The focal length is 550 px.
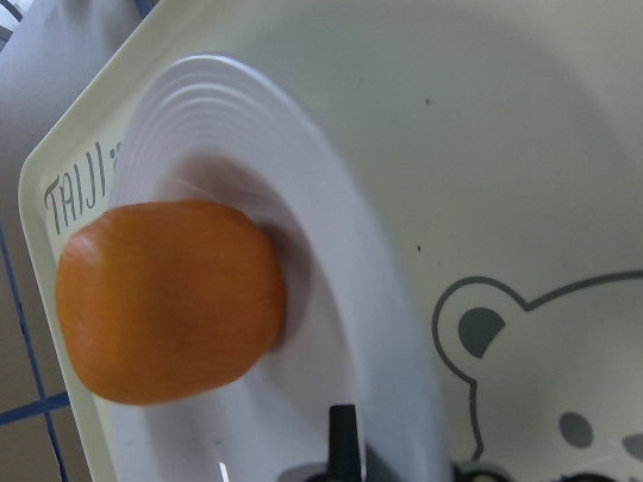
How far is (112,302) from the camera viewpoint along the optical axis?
0.578 ft

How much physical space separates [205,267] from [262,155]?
0.143 ft

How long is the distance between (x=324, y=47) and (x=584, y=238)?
11.1 cm

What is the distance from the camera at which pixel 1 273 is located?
0.428 meters

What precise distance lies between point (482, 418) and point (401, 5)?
0.446 ft

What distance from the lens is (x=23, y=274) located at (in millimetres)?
402

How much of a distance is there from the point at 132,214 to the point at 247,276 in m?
0.045

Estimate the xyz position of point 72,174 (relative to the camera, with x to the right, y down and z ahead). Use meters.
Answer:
(-0.148, -0.040, 0.333)

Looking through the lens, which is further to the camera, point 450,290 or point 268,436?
point 268,436

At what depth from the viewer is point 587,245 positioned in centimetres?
15.1

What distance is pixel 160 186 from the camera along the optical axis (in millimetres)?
238

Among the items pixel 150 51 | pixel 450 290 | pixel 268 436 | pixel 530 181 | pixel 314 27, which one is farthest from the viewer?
pixel 150 51

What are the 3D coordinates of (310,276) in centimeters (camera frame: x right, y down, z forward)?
(-0.4, 1.3, 19.7)

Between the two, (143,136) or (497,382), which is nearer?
(497,382)

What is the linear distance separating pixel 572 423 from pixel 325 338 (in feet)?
0.269

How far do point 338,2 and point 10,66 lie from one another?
28.2cm

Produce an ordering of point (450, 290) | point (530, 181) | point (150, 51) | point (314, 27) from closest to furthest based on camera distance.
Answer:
1. point (530, 181)
2. point (450, 290)
3. point (314, 27)
4. point (150, 51)

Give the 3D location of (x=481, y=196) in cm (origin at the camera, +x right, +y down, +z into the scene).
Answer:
(4.9, -1.4, 16.9)

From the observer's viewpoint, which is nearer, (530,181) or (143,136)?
(530,181)

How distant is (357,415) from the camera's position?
0.153 meters

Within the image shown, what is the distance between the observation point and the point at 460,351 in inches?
7.05

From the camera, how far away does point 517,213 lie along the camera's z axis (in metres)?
0.162

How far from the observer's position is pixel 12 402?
44.8 cm
